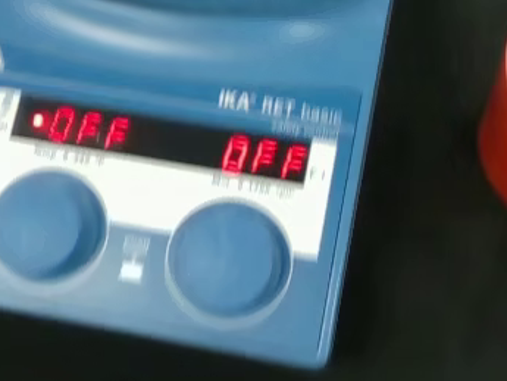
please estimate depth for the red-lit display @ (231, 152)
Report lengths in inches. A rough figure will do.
The camera is 12 in from the red-lit display @ (231, 152).
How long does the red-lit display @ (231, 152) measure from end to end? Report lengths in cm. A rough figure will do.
Looks like 10 cm.
